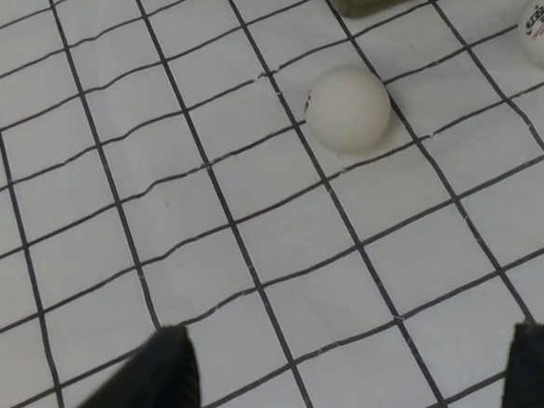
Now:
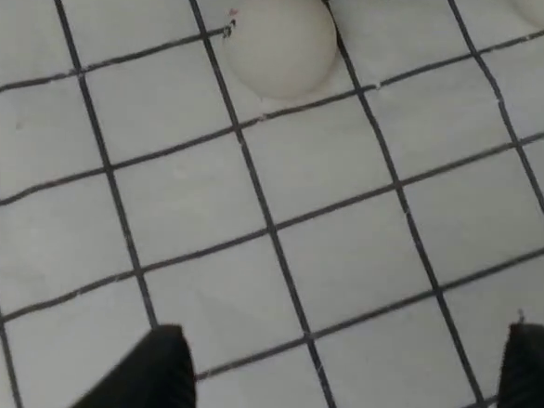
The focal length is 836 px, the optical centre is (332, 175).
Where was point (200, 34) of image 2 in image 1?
[292, 125]
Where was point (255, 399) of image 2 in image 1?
[360, 371]
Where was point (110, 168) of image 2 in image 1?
[234, 223]
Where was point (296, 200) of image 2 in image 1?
[376, 222]
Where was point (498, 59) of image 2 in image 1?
[525, 100]
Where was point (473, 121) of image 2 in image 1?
[511, 144]
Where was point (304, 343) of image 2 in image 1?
[394, 324]
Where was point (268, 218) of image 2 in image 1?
[355, 238]
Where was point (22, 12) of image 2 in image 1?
[166, 134]
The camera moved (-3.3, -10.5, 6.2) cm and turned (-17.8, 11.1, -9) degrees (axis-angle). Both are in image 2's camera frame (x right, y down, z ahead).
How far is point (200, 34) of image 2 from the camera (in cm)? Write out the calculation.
Match in image 1: (292, 125)
Lens distortion: small
Corrected for the turn = (292, 125) rotated by (17.8, -11.1, 9) degrees = (148, -175)
Shift in y = -175 - 34 = -209 px
Pixels from centre = -175 - 175 = -350 px
Depth = (focal length * move down - pixels from centre * move ahead) / shift = (836 * (-10.5) - (-350) * 6.2) / (-209) = (-8778 - (-2170)) / (-209) = -6608 / (-209) = 31.6 cm
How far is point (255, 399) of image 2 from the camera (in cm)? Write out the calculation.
Match in image 1: (360, 371)
Lens distortion: small
Corrected for the turn = (360, 371) rotated by (17.8, -11.1, 9) degrees = (187, 98)
Shift in y = 98 - 399 = -301 px
Pixels from centre = 98 - 175 = -77 px
Depth = (focal length * move down - pixels from centre * move ahead) / shift = (836 * (-10.5) - (-77) * 6.2) / (-301) = (-8778 - (-477.4)) / (-301) = -8300.6 / (-301) = 27.6 cm
